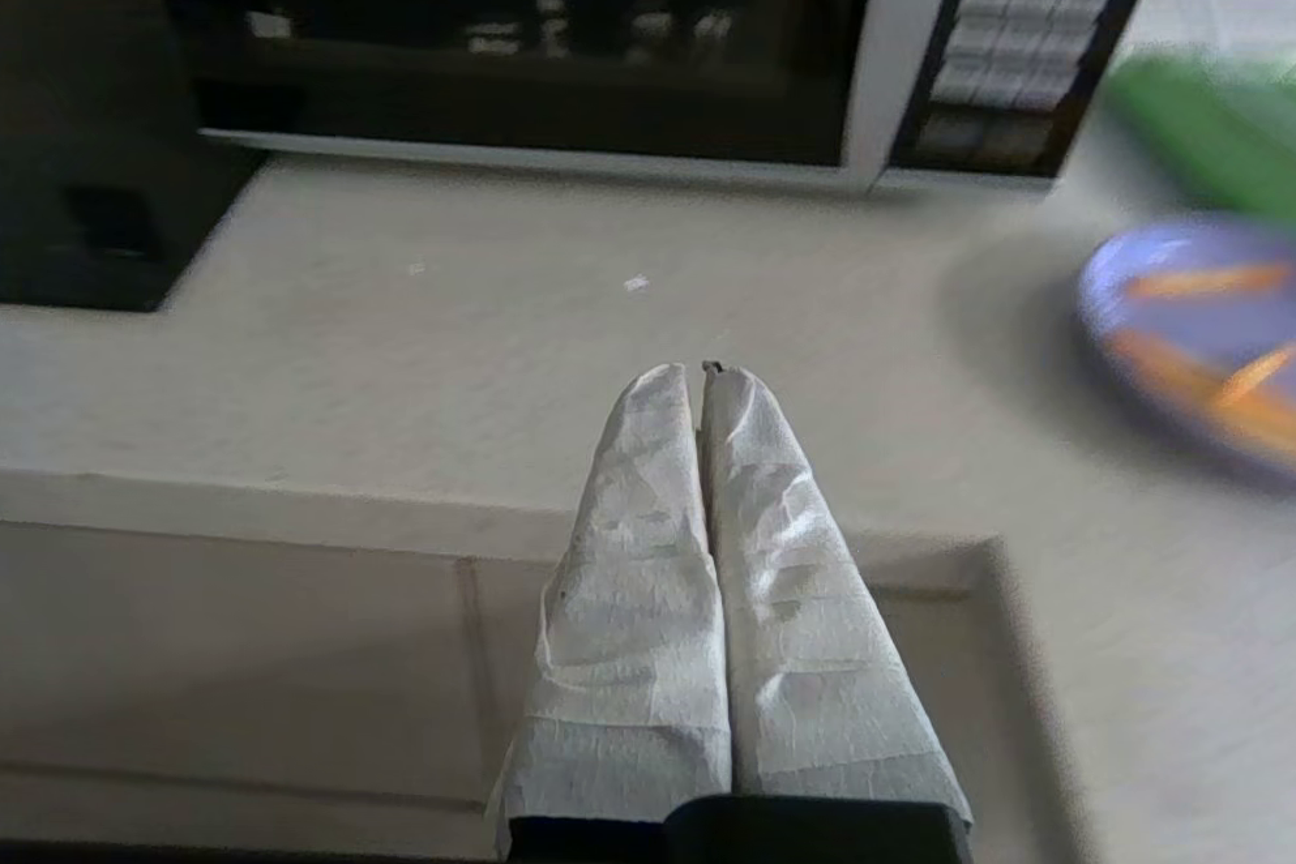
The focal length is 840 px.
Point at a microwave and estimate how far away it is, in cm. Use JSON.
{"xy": [852, 80], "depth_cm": 43.4}
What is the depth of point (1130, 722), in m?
0.28
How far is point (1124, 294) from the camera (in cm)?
43.1
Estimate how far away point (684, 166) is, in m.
0.48
